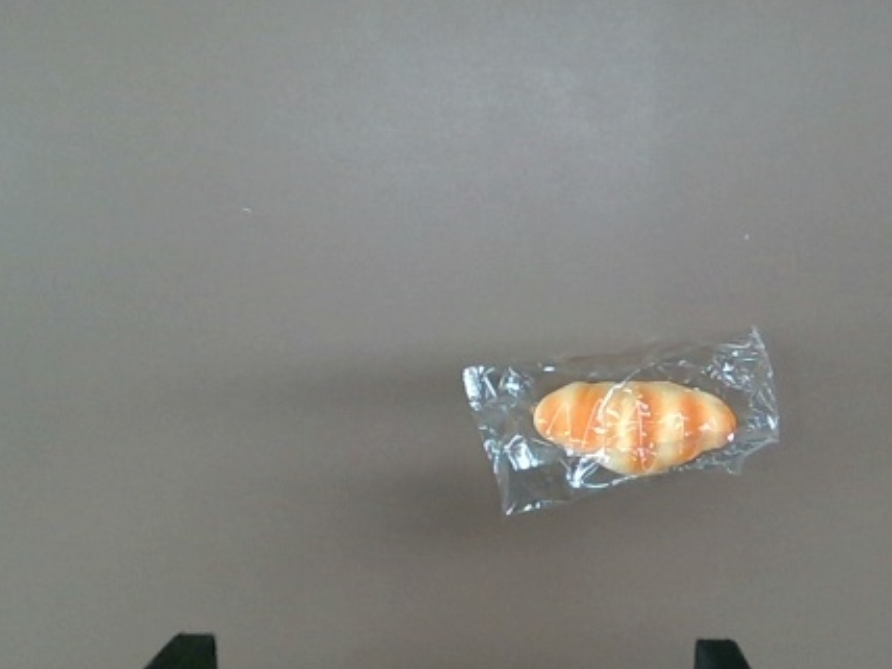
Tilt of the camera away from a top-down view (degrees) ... 10 degrees
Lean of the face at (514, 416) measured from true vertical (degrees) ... 77 degrees
